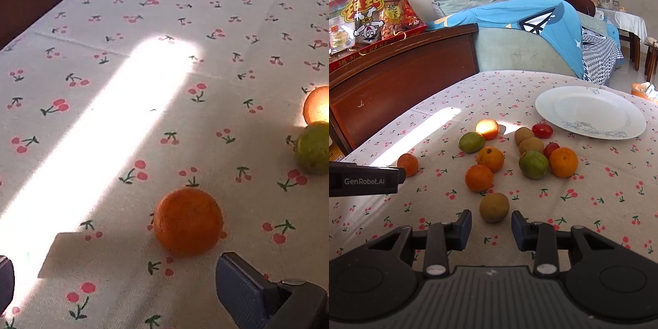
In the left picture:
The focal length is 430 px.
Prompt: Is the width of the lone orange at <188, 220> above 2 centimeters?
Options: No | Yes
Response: Yes

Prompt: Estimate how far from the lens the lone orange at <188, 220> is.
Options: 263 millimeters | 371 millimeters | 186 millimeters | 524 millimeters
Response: 186 millimeters

